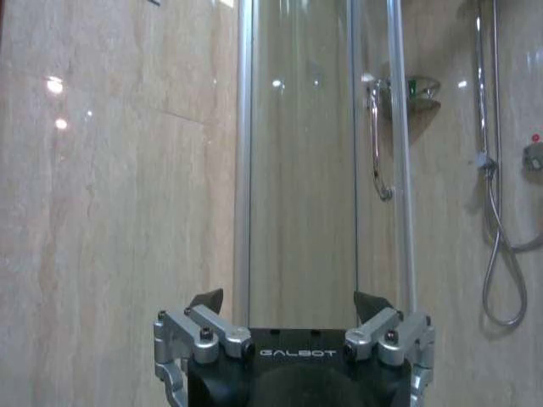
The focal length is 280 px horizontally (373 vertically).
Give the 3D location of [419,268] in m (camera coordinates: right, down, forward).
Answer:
(0.586, 0.193, 1.131)

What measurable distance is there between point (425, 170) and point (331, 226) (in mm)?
877

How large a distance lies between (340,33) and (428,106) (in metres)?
0.848

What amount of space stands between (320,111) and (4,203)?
2.043 feet

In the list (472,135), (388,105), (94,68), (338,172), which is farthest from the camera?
(472,135)

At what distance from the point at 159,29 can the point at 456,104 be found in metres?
1.137

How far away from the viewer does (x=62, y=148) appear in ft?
1.838

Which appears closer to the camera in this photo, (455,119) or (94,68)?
(94,68)

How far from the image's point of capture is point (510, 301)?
962 mm

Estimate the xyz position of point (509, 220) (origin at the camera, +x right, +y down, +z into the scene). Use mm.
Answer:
(832, 39, 985)

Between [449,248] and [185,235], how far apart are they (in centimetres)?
102.5

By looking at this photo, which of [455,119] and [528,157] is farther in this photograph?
[455,119]

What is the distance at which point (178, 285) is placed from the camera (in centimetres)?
67.8

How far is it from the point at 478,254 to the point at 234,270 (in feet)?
3.033

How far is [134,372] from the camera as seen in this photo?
1.995 ft

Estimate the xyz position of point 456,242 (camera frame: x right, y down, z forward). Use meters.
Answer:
(0.719, 0.110, 1.105)

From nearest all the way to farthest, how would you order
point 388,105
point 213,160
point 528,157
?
point 388,105 < point 213,160 < point 528,157

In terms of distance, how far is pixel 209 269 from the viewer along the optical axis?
0.729 metres

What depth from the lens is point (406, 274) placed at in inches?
18.07

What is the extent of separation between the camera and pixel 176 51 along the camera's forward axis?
718mm

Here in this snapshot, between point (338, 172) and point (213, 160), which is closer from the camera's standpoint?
point (338, 172)

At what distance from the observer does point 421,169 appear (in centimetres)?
123.5

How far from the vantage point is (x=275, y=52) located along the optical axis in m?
0.778
